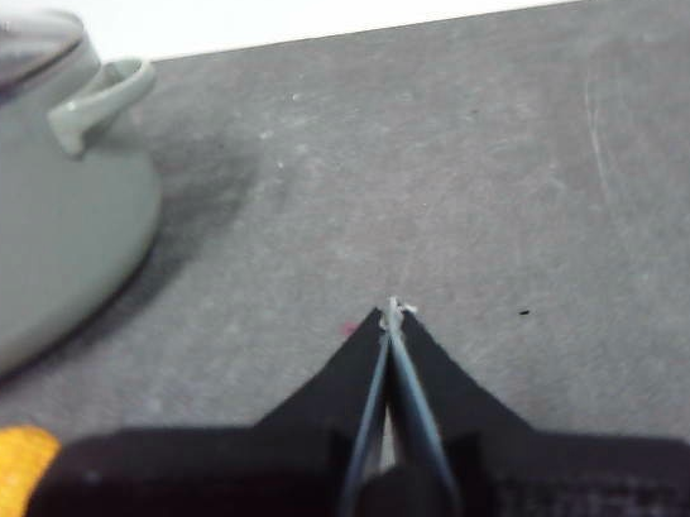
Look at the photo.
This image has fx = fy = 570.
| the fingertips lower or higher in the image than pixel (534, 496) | higher |
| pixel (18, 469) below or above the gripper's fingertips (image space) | below |
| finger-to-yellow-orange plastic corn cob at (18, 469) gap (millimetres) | 156 |
